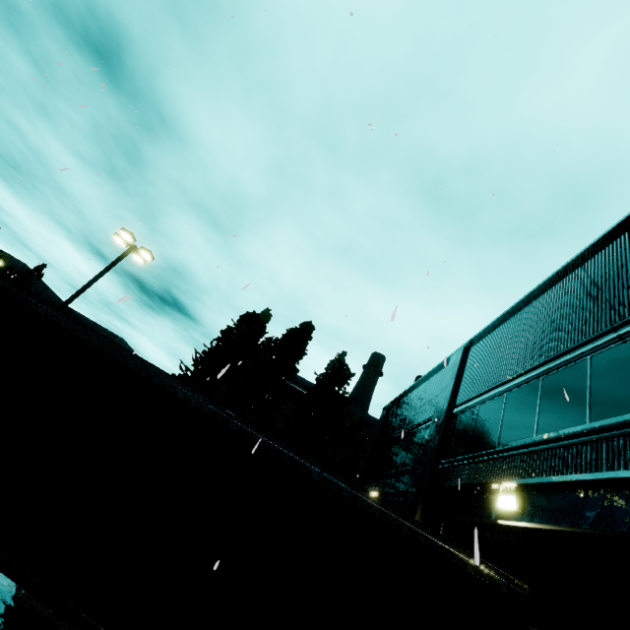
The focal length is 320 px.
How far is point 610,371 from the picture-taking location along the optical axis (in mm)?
5121

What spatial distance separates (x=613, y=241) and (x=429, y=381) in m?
8.38

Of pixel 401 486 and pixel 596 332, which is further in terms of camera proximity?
pixel 401 486

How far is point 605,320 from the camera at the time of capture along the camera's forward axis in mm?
5594

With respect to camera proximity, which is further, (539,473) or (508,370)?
(508,370)

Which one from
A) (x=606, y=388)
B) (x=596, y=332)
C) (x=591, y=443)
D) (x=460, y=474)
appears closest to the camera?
(x=591, y=443)

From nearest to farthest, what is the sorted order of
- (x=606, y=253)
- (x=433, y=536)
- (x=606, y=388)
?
(x=433, y=536) → (x=606, y=388) → (x=606, y=253)

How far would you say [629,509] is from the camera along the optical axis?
3738 millimetres

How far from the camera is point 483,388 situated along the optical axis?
8625 millimetres

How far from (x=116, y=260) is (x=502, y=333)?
18029 millimetres

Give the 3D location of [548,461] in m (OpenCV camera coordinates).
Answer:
(3.89, 2.43, 5.25)

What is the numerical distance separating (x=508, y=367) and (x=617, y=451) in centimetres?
384

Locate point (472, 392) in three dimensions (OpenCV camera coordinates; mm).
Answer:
(4577, 2238, 9125)

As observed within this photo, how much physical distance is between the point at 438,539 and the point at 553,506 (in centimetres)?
206

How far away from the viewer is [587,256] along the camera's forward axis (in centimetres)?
690

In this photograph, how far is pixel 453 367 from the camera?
36.1 ft

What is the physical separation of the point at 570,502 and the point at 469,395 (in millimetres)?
4861

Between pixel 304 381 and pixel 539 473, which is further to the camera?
pixel 304 381

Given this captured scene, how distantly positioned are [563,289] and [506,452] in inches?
157

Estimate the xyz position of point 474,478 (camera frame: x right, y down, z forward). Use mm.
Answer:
(3531, 3618, 6953)

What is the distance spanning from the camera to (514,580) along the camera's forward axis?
402cm

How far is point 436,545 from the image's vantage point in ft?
13.3

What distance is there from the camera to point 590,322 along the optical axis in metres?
5.95
